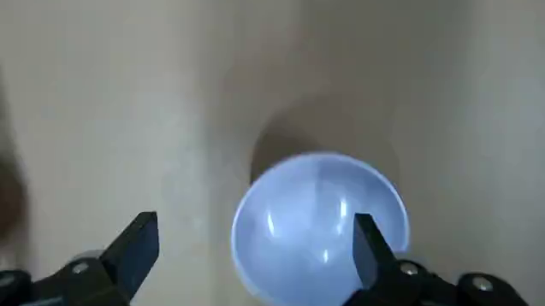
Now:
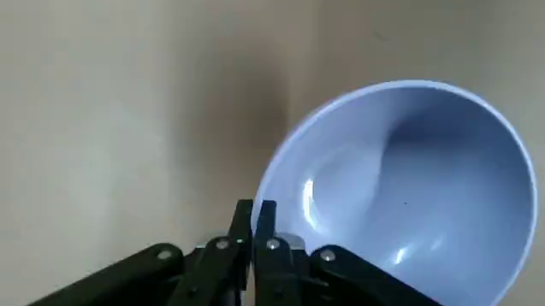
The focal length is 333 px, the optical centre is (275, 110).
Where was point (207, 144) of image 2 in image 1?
[431, 189]
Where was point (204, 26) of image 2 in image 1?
[432, 85]
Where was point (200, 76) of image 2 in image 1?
[427, 129]
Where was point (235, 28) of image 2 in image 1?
[458, 85]
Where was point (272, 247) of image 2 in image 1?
on the gripper
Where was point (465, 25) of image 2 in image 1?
out of view
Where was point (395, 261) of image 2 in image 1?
out of view
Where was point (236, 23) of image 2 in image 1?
[459, 80]
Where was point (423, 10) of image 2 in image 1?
out of view
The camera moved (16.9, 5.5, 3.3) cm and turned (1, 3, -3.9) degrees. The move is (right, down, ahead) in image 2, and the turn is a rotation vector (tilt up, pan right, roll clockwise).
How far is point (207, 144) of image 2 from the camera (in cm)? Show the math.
In image 1: (431, 189)
Lens distortion: small
With the camera's turn undone = (431, 189) rotated by (-1, -3, 3.9) degrees = (405, 203)
Parallax in x = 405 − 207 = 198 px
Pixels from centre = 405 − 275 = 130 px
Depth = (focal length × move right − pixels from centre × move ahead) / parallax = (333 × 16.9 − 130 × 3.3) / 198 = (5627.7 − 429) / 198 = 5198.7 / 198 = 26.3 cm
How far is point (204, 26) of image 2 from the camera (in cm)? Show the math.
In image 1: (432, 85)
Lens distortion: small
With the camera's turn undone = (432, 85) rotated by (-1, -3, 3.9) degrees = (412, 101)
Parallax in x = 412 − 204 = 208 px
Pixels from centre = 412 − 275 = 137 px
Depth = (focal length × move right − pixels from centre × move ahead) / parallax = (333 × 16.9 − 137 × 3.3) / 208 = (5627.7 − 452.1) / 208 = 5175.6 / 208 = 24.9 cm
